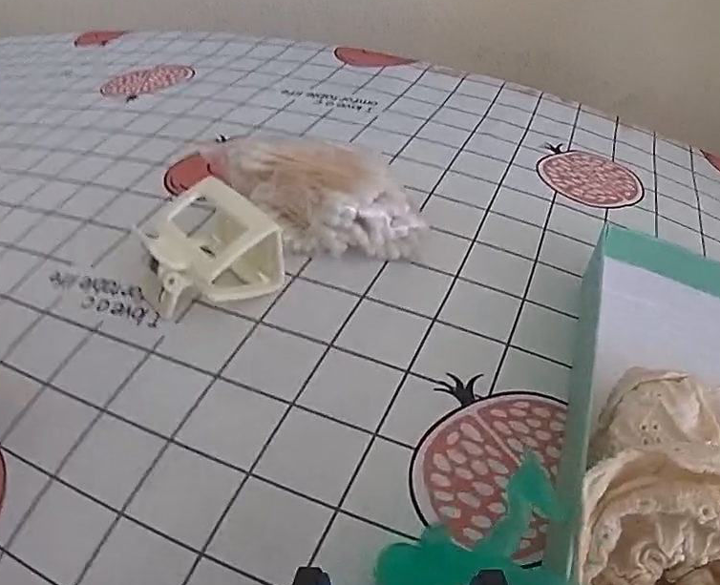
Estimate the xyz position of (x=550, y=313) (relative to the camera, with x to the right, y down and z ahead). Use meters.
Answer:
(0.076, 0.007, 0.229)

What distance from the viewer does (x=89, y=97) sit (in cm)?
39.7

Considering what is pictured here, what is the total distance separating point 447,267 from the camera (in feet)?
0.809

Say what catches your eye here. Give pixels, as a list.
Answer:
- teal box (584, 369)
- cream lace scrunchie (680, 522)

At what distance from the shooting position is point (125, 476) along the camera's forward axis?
164mm

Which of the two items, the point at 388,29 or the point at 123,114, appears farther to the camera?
the point at 388,29

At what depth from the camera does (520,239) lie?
0.877 ft

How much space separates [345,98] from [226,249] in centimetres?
21.2

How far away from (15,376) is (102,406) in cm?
4.4

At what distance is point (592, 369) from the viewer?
0.542ft

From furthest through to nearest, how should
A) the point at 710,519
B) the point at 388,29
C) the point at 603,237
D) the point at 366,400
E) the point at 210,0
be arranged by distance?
1. the point at 210,0
2. the point at 388,29
3. the point at 603,237
4. the point at 366,400
5. the point at 710,519

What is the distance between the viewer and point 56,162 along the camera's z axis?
0.318 meters

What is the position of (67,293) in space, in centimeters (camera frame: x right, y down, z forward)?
(-12.3, -0.5, 22.8)

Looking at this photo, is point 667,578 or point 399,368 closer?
point 667,578

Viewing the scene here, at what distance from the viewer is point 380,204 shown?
237mm

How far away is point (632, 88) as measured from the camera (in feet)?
1.427

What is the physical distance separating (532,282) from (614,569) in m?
0.141

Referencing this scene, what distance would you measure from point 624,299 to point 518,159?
12.7cm
